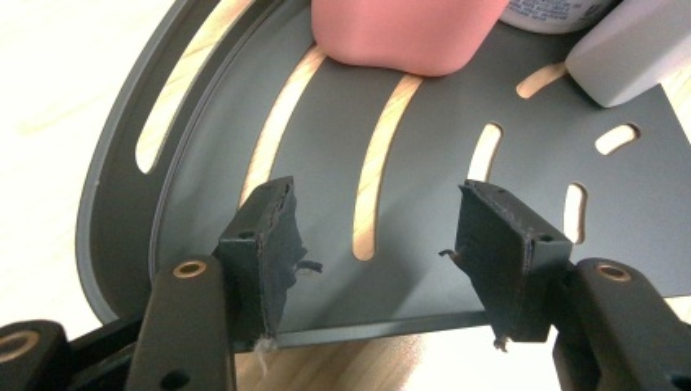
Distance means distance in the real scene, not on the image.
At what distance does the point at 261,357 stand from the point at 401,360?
4.4 cm

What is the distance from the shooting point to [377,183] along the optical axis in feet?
0.43

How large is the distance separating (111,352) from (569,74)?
7.59 inches

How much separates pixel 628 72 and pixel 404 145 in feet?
0.31

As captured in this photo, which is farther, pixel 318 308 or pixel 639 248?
pixel 639 248

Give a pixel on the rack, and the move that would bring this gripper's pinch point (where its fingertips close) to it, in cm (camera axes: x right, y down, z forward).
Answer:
[408, 123], offset (1.6, -3.7, 2.9)

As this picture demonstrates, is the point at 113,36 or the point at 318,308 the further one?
the point at 113,36

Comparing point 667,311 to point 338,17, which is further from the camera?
point 338,17

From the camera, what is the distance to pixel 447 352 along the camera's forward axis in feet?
0.38

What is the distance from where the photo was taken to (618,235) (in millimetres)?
136

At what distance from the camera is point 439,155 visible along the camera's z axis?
139 millimetres

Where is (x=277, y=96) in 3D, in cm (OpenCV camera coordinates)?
(-2.7, -3.9, 14.0)

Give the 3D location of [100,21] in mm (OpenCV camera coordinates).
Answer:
(-101, -71, 144)

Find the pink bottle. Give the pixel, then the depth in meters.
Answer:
[408,31], 0.126 meters

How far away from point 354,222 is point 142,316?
0.07 metres

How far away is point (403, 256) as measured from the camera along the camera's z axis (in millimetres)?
123

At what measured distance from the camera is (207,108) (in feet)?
0.44

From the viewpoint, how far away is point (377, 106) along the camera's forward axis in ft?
0.47

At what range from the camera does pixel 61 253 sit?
0.11 metres
